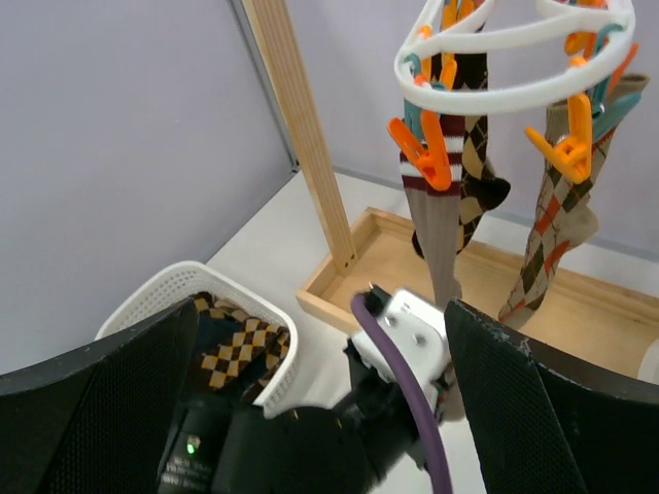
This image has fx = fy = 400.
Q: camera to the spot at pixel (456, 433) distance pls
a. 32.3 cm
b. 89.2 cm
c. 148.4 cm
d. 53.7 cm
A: d. 53.7 cm
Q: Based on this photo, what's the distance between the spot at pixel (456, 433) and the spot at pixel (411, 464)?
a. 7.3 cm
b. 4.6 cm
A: a. 7.3 cm
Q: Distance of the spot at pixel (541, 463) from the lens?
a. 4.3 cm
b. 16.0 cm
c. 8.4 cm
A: c. 8.4 cm
